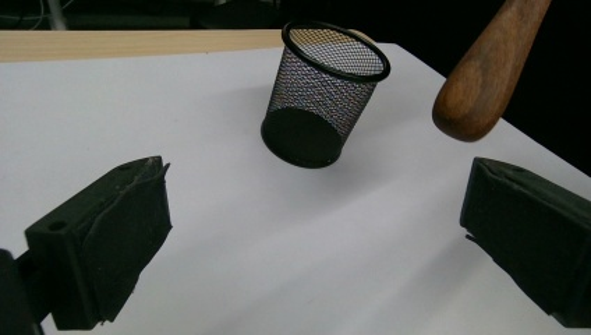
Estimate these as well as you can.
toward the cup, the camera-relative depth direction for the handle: farther
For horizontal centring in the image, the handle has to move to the left.
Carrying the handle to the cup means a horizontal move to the left in the frame.
